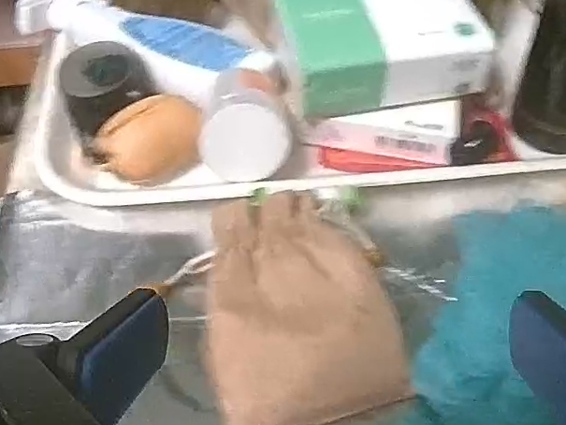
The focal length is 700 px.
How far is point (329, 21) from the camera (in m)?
0.443
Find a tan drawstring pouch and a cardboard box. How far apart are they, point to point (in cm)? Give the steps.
Tan drawstring pouch: at (300, 323), depth ≈ 33.6 cm
Cardboard box: at (404, 40), depth ≈ 43.6 cm
Gap in the image plane ≈ 16.5 cm
Depth gap = 43.6 - 33.6 = 10.0 cm
Straight-line distance = √(gap in the image plane² + depth gap²) = √(16.5² + 10.0²) = 19.3 cm
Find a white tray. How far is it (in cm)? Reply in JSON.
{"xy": [62, 163], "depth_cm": 42.4}
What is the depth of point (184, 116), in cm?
42.3
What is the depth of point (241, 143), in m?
0.411
